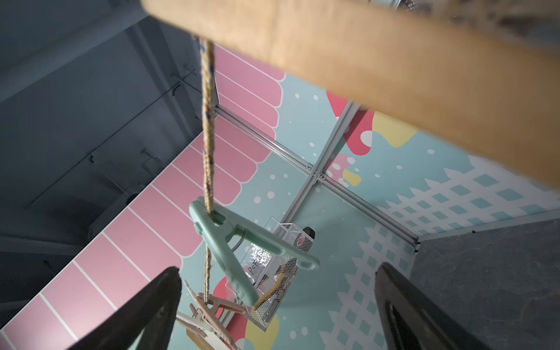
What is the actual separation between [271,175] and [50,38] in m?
2.143

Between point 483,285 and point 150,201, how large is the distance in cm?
96.7

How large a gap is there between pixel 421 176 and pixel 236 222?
59.0 centimetres

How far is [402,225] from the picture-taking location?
2.396 feet

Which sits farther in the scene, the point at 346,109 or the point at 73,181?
the point at 73,181

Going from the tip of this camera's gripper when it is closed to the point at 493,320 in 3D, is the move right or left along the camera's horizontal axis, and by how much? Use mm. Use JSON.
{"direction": "right", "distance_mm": 400}

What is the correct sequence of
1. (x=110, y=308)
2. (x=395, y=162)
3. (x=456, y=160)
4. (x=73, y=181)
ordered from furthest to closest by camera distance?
1. (x=73, y=181)
2. (x=110, y=308)
3. (x=395, y=162)
4. (x=456, y=160)

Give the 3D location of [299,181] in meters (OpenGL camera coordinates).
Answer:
(0.100, -0.047, -0.812)

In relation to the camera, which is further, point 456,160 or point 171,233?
point 171,233

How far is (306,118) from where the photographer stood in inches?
25.13

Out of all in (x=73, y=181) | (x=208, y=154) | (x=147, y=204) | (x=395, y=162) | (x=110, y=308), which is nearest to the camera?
(x=208, y=154)

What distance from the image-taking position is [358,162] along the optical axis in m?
0.636

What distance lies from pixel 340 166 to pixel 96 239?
2.874 feet

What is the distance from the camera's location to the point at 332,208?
77.4cm

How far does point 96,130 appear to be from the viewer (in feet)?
6.989

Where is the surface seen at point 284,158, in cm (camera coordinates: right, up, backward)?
(3.9, 4.6, -84.1)

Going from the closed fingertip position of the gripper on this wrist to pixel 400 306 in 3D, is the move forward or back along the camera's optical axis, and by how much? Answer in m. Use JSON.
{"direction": "back", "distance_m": 0.018}

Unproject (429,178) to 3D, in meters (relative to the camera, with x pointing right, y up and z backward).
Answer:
(0.409, -0.022, -0.518)

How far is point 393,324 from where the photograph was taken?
82mm

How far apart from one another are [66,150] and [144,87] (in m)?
0.984

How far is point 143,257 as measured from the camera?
0.657 m

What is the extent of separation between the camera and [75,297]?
1.958ft

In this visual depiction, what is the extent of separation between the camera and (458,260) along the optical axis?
1.613 feet

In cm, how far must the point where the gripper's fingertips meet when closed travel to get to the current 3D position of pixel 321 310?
67.0

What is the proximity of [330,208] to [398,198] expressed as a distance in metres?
0.234

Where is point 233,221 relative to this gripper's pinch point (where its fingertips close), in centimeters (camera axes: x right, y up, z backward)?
(-2.4, 2.4, -1.5)
